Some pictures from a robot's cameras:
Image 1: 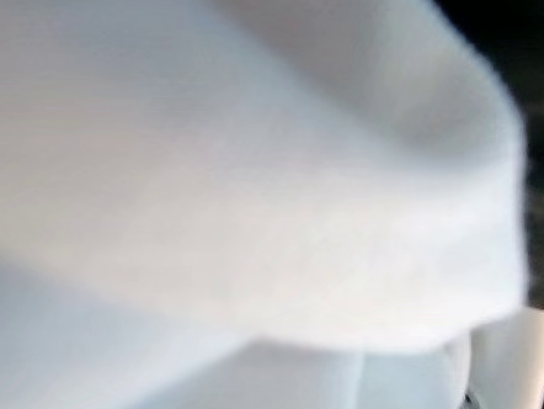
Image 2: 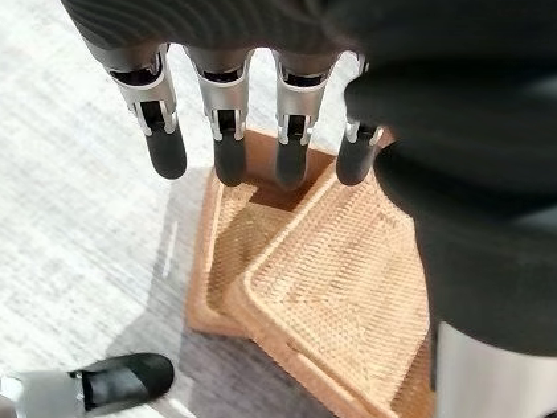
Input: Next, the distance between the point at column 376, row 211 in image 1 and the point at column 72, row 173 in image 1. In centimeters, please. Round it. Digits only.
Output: 6
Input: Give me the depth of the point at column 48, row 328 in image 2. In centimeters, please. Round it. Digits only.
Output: 50
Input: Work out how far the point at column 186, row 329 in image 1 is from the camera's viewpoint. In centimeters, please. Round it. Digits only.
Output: 6
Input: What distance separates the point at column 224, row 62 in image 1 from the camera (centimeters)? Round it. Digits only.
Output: 7
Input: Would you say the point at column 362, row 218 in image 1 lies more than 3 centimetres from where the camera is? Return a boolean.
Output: True
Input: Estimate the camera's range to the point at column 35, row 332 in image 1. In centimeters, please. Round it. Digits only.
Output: 6
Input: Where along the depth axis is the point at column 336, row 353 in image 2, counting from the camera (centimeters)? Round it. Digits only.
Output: 48
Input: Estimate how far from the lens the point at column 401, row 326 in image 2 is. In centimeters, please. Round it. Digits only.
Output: 53
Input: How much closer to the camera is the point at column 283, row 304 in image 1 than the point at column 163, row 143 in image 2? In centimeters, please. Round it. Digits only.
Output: 10
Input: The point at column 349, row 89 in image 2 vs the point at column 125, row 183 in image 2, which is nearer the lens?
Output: point at column 349, row 89 in image 2
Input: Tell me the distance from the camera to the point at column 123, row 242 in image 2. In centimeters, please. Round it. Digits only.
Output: 58
